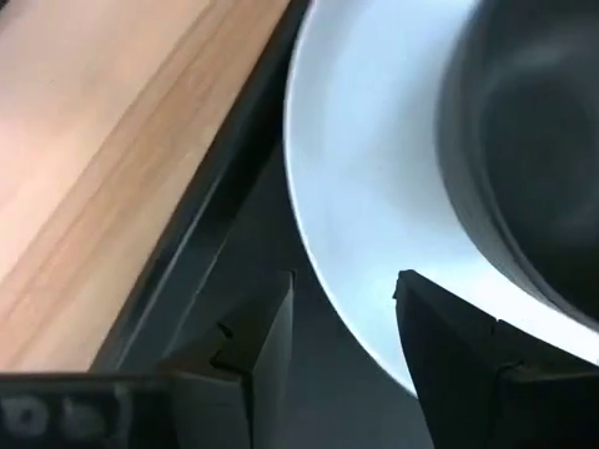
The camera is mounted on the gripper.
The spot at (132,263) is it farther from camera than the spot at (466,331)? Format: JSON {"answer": true}
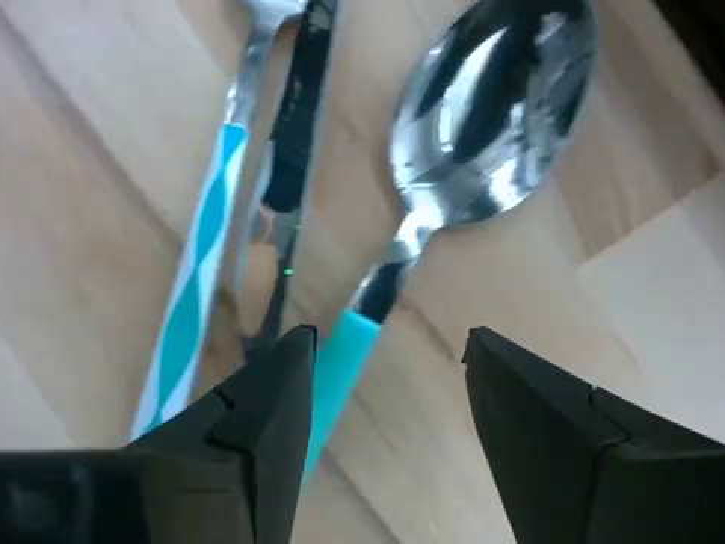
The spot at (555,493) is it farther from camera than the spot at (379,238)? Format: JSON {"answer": false}
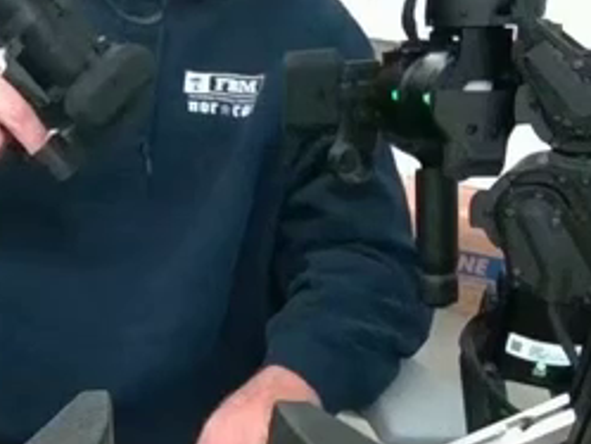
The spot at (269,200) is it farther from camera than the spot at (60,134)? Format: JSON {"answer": true}
